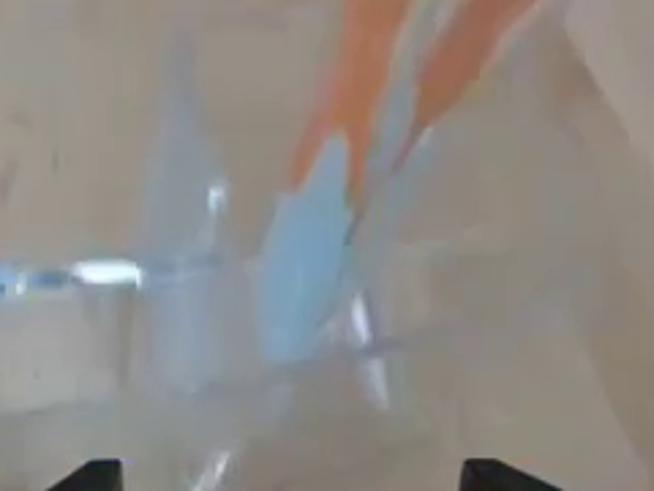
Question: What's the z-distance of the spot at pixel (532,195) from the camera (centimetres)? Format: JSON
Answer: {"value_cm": 25}

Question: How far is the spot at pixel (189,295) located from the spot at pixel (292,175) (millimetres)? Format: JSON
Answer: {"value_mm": 46}

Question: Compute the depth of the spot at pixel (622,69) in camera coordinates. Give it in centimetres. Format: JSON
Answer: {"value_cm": 28}

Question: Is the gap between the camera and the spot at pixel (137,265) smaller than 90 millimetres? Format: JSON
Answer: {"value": false}

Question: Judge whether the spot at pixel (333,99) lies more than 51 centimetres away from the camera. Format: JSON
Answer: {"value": false}

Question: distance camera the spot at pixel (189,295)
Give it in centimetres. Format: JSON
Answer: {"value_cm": 21}

